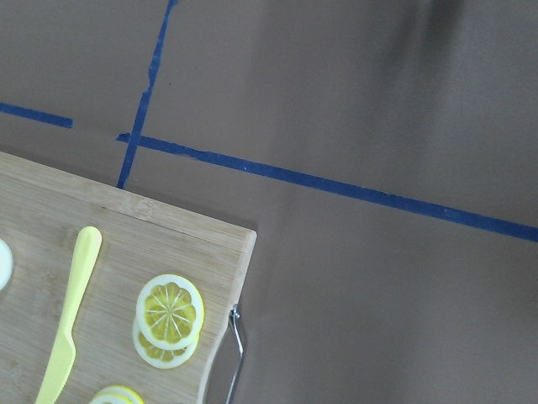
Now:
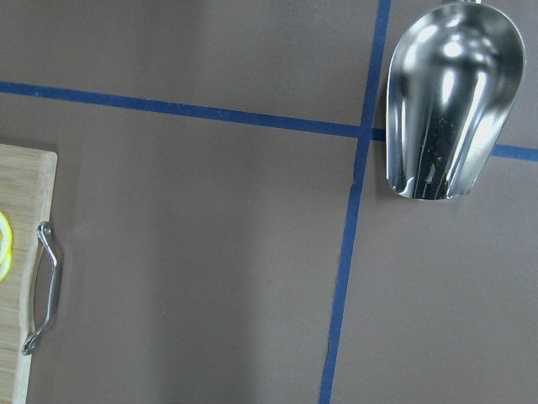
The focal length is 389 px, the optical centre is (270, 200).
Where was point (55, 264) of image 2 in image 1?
[241, 353]
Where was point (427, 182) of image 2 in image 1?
out of view
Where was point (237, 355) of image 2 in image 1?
out of view
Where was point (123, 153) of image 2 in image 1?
[328, 242]
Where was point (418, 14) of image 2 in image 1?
out of view
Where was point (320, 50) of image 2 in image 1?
out of view
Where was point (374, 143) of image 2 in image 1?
out of view
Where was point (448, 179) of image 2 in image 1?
out of view
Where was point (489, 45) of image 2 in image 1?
out of view
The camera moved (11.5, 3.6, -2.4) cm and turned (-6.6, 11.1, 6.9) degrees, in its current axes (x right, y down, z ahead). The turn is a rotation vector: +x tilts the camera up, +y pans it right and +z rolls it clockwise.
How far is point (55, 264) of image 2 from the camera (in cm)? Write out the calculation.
Match in image 1: (241, 353)
Lens distortion: small
Corrected for the turn = (241, 353) rotated by (6.6, -11.1, -6.9) degrees = (182, 314)
Parallax in x = 182 − 55 = 127 px
Pixels from centre = 182 − 270 = -88 px
Depth = (focal length × move right − pixels from centre × move ahead) / parallax = (389 × 11.5 − (-88) × (-2.4)) / 127 = (4473.5 − 211.2) / 127 = 4262.3 / 127 = 33.6 cm
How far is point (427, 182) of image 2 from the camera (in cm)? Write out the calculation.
Match in image 1: out of view, so can't triangulate
Estimated depth ≈ 31.1 cm
